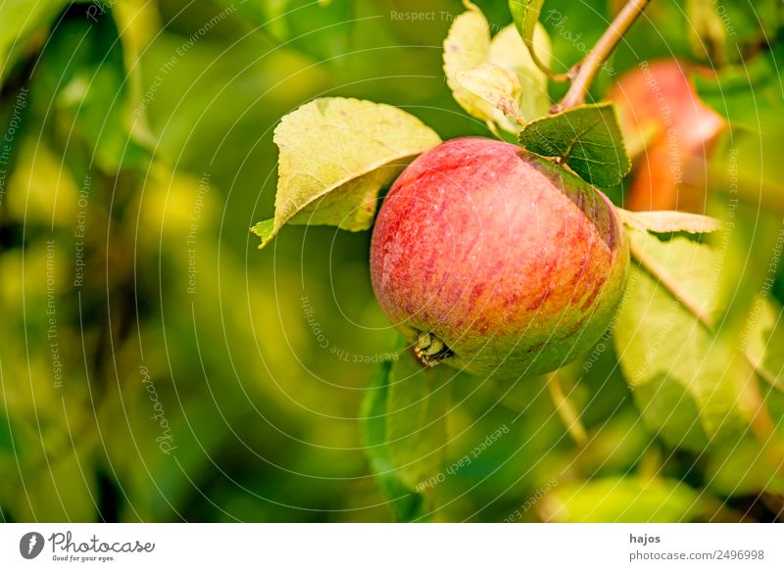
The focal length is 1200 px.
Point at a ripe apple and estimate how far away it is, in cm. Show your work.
Pixel: (496, 259)
Opposite edges: (378, 217), (617, 302)
Size in the image = √((617 - 378)² + (302 - 217)²) = 254 px
Real size ≈ 6.9 cm
Depth = focal length × real size / size in the image = 1200 × 6.9 / 254 = 32.6 cm
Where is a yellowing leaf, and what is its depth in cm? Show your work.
Pixel: (340, 162)
Opposite edges: (252, 228), (411, 115)
Size in the image = √((411 - 252)² + (228 - 115)²) = 195 px
Real size ≈ 5.6 cm
Depth = focal length × real size / size in the image = 1200 × 5.6 / 195 = 34.5 cm
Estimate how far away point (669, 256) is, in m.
0.387
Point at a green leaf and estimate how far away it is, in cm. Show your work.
Pixel: (680, 347)
Opposite edges: (651, 235), (704, 447)
Size in the image = √((704 - 651)² + (447 - 235)²) = 219 px
Real size ≈ 7.3 cm
Depth = focal length × real size / size in the image = 1200 × 7.3 / 219 = 40.0 cm
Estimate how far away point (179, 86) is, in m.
0.482
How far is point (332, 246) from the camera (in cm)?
50.4
